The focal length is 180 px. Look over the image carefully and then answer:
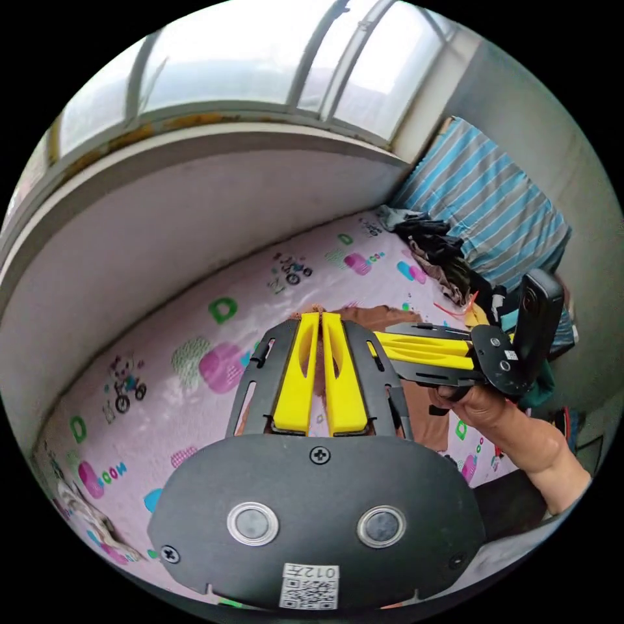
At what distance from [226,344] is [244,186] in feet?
1.549

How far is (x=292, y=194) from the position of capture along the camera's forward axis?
0.592m

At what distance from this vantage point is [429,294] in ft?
3.024

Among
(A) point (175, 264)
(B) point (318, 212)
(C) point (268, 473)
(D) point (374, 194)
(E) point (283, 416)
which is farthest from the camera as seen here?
(D) point (374, 194)

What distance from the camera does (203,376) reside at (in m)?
0.450

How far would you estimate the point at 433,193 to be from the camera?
0.990 m

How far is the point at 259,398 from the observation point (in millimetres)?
70

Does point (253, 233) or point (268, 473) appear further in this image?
point (253, 233)

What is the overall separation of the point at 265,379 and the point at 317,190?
0.821 metres

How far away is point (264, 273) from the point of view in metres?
0.666

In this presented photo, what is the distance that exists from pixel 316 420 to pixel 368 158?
3.694ft

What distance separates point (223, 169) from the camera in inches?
13.27

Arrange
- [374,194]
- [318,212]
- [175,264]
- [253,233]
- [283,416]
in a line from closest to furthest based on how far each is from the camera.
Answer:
[283,416]
[175,264]
[253,233]
[318,212]
[374,194]

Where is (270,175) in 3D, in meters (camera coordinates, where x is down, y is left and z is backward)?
(-0.441, 0.135, -0.454)

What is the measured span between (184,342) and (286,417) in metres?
0.565

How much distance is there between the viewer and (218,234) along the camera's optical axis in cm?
49.9

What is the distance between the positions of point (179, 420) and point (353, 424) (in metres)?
0.553

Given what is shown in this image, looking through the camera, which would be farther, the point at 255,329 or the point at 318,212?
the point at 318,212

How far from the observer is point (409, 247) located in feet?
3.620

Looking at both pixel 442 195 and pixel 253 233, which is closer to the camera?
pixel 253 233

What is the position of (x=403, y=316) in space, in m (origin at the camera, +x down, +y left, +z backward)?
(-0.010, -0.394, -0.752)

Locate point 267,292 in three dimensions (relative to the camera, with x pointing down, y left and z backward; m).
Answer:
(-0.090, 0.167, -0.630)

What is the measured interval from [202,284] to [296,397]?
65.7 centimetres
